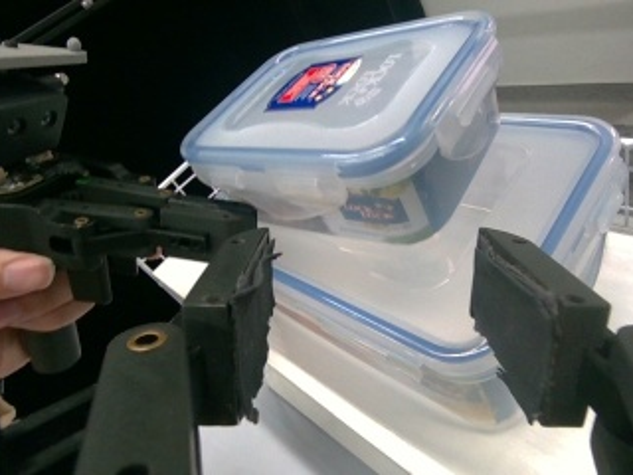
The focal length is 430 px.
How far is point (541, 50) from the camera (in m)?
1.528
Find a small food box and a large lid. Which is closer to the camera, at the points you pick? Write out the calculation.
Small food box: at (345, 141), depth ≈ 13.9 cm
Large lid: at (542, 177), depth ≈ 16.7 cm
Comparison: 13.9 < 16.7
Closer: small food box
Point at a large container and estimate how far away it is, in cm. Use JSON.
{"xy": [370, 295], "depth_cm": 16.4}
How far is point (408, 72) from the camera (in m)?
0.153
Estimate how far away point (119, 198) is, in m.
0.199
